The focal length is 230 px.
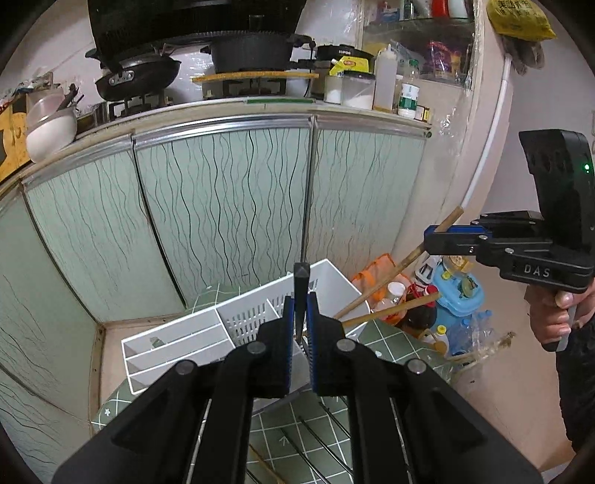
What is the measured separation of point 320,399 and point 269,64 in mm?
873

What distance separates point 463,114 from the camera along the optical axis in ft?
1.541

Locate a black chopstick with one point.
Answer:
[300,276]

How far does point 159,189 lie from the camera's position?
492mm

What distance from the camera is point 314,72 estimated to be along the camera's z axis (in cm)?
68.2

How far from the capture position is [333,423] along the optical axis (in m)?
0.261

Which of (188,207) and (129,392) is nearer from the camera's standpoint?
(129,392)

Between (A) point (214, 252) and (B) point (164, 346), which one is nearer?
(B) point (164, 346)

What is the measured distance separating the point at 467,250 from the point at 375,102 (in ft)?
2.246

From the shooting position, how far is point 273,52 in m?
0.537

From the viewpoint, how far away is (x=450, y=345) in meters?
0.733

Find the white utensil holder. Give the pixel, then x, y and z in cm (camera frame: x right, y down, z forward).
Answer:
(238, 320), at (-6.4, 7.9, 23.4)

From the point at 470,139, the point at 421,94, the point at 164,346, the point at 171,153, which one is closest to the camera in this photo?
the point at 164,346

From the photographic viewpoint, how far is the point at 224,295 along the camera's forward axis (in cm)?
46.5

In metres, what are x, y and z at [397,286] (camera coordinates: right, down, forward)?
(0.372, 0.143, 0.785)

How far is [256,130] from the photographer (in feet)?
1.619

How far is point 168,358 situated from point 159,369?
14 millimetres

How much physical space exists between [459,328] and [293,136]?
89.7 centimetres

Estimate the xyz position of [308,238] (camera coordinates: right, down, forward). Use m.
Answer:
(0.034, -0.032, 0.743)
